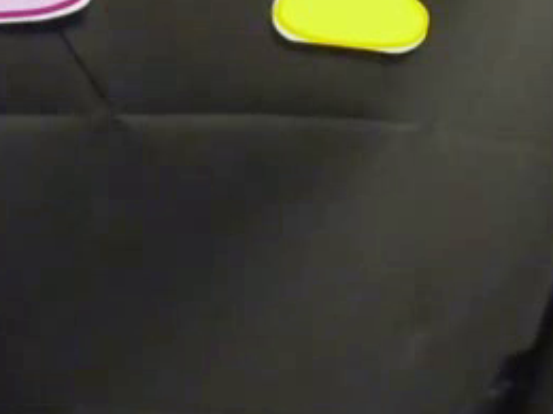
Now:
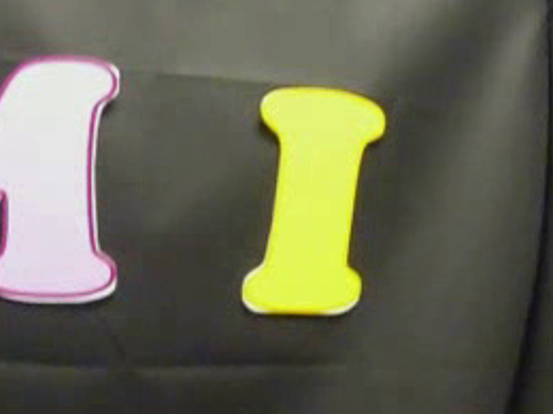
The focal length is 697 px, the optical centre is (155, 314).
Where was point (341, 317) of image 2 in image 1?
[401, 59]
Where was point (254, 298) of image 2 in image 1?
[287, 21]
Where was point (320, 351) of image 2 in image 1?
[372, 103]
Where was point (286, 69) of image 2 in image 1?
out of view
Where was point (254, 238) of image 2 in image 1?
out of view
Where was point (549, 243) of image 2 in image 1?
out of view
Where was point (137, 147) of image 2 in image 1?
out of view
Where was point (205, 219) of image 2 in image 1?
out of view
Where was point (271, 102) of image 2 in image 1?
out of view
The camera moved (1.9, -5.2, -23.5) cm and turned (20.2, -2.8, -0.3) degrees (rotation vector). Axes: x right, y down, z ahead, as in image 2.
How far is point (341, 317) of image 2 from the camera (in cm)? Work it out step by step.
In image 1: (401, 59)
Lens distortion: too large to triangulate
Depth by eye ≈ 82.9 cm
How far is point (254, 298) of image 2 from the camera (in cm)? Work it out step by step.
In image 1: (287, 21)
Lens distortion: too large to triangulate
Depth by eye ≈ 81.3 cm
